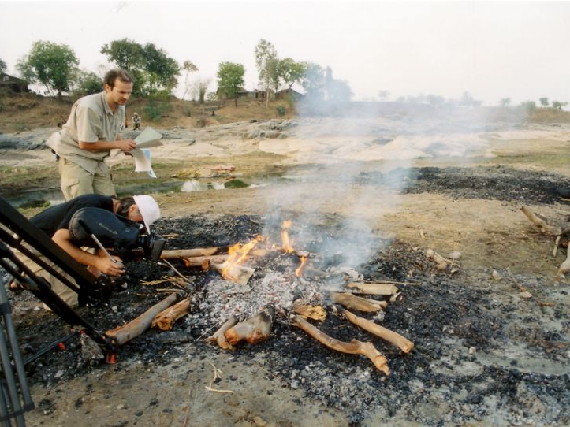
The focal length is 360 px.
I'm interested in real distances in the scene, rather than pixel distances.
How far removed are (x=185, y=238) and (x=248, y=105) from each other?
1543 inches

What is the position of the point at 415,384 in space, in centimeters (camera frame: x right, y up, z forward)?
(106, -140, 297)

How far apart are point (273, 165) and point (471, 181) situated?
30.1ft

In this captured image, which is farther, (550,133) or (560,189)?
(550,133)

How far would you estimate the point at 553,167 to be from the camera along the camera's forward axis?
42.6 feet

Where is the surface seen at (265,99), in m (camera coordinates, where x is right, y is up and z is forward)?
(-2.45, 14.21, 45.52)

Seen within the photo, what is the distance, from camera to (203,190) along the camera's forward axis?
460 inches

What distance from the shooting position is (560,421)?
2.62m

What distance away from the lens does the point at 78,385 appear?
9.66 feet

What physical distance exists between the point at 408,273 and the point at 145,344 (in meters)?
3.22

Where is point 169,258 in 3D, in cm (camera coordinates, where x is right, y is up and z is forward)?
(-152, -60, 485)

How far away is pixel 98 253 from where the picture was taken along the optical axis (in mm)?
3782

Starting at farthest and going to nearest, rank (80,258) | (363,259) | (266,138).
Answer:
(266,138) > (363,259) > (80,258)

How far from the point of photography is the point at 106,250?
132 inches

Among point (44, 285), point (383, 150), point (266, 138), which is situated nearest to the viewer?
point (44, 285)

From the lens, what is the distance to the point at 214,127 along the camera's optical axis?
95.4 feet

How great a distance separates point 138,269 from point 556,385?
4.60 metres

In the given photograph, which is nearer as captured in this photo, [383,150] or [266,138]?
[383,150]

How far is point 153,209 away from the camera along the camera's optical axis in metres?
3.80

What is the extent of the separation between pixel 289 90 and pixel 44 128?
1113 inches

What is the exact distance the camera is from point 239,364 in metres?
3.20

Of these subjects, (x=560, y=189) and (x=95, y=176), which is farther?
(x=560, y=189)

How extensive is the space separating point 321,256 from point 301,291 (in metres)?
1.01
